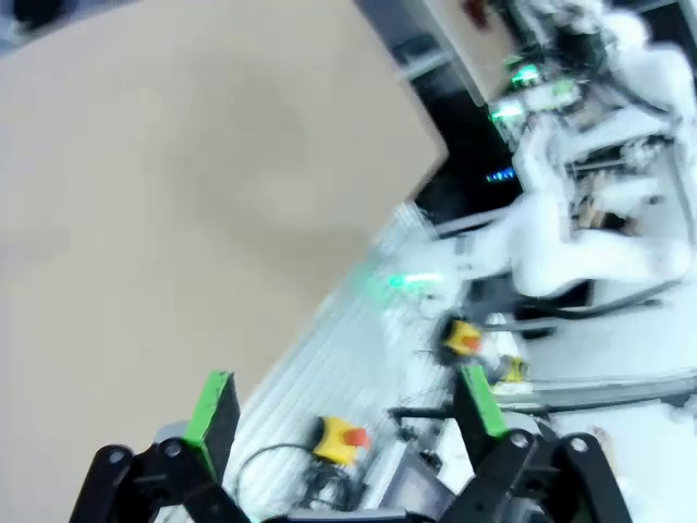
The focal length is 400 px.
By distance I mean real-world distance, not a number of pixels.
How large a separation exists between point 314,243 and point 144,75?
0.374m

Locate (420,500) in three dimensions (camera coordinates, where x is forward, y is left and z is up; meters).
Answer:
(0.842, -0.180, -0.569)

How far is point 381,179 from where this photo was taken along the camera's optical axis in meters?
0.791

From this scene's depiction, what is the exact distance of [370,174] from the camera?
772 millimetres

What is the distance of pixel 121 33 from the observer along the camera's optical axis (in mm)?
437

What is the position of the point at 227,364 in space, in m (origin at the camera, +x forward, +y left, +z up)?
(0.495, 0.159, -0.127)

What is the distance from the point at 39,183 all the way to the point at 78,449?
0.306m

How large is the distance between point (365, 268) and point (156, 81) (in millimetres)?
614

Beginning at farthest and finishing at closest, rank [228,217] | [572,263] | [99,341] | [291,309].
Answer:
[572,263] → [291,309] → [228,217] → [99,341]

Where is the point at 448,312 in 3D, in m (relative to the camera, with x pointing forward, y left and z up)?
(1.103, -0.288, -0.126)

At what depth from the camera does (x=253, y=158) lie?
0.579 m

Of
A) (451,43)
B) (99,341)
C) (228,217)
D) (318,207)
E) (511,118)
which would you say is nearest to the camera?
(99,341)

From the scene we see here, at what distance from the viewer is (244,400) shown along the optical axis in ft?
1.644

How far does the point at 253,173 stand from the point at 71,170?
0.270 metres

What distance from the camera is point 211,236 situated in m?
0.511

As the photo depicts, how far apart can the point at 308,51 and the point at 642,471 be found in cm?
221.9

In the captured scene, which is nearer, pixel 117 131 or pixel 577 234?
pixel 117 131

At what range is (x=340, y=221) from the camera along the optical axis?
688 mm

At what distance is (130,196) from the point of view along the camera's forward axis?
436mm

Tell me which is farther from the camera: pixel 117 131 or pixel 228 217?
pixel 228 217

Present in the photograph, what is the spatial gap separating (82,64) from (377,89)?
63.5 centimetres

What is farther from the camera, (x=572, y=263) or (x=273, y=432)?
(x=572, y=263)

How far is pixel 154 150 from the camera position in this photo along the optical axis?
46.5 cm
